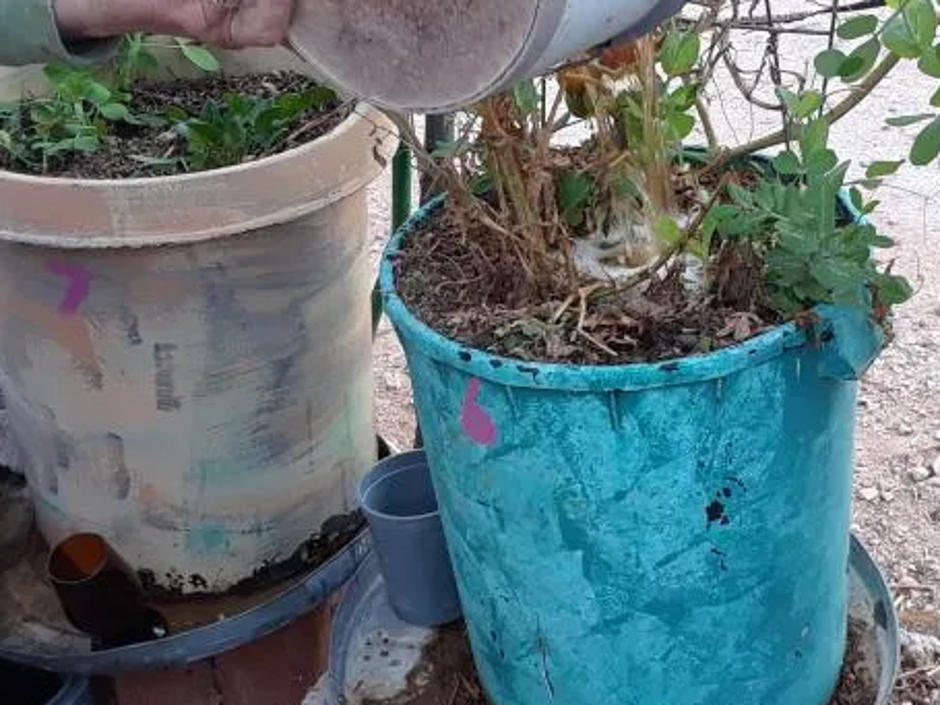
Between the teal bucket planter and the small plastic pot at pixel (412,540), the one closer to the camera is the teal bucket planter.
